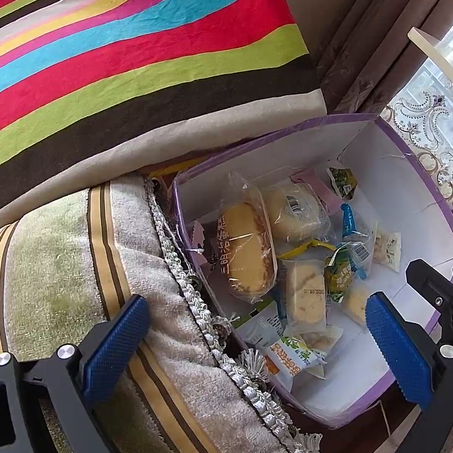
**Is the long bread roll at (x=246, y=253) narrow enough to fit between fingers that open to 0.02 m?**
Nope

**left or right: which way does the bright striped cover at (x=87, y=48) go to reach the long bread roll at (x=246, y=253)?**
Right

**The bright striped cover at (x=87, y=48) won't move. To reach it, does the long bread roll at (x=246, y=253) go up or down in the image?**
Up

